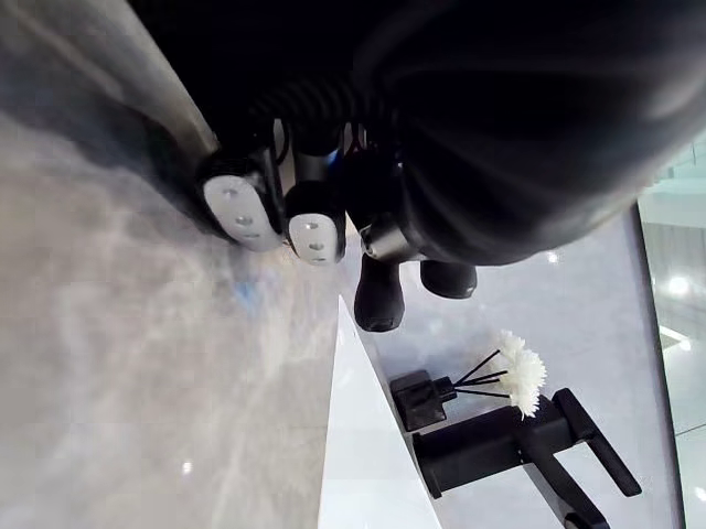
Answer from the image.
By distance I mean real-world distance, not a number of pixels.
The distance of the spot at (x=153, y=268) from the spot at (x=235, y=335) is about 37 mm.
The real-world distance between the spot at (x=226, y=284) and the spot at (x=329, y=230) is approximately 34 mm.
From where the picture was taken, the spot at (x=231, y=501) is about 86 mm away.
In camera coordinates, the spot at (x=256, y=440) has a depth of 104 mm.
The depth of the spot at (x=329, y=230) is 92 mm.
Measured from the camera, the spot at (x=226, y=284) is 97 mm away.
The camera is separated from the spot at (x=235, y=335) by 100 mm.
